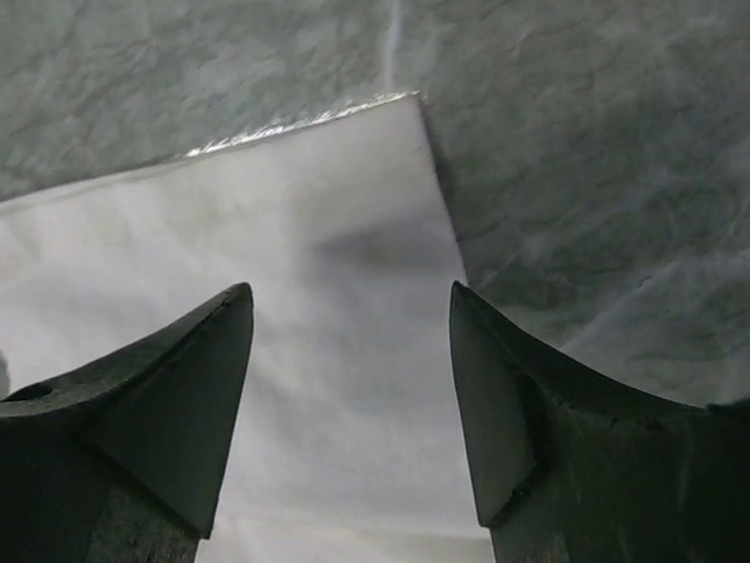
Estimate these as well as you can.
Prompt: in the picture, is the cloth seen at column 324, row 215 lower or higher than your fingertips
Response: Higher.

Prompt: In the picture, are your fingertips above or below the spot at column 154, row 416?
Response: Above.

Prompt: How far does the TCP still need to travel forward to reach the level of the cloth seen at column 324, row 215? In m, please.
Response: ~0.027 metres.

